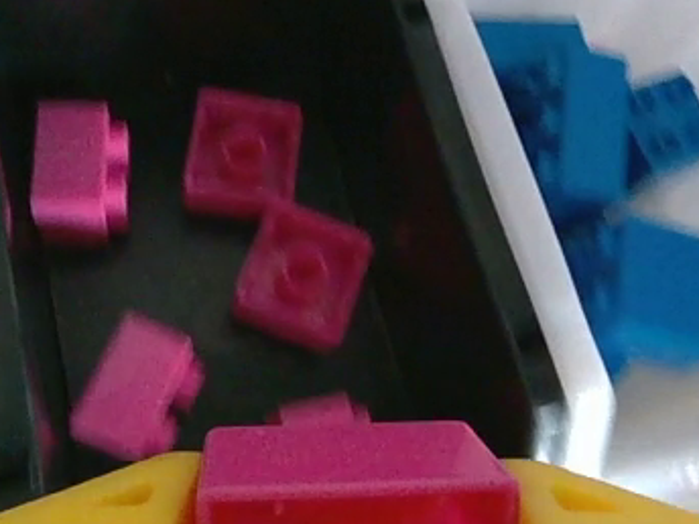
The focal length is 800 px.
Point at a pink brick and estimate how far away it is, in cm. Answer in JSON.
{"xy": [82, 145], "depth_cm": 22.3}
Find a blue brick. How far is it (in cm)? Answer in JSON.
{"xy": [673, 131], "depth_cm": 25.5}
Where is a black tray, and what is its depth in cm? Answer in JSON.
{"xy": [303, 9], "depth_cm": 23.5}
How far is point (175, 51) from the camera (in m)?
0.238
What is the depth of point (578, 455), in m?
0.188
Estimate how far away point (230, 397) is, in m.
0.236
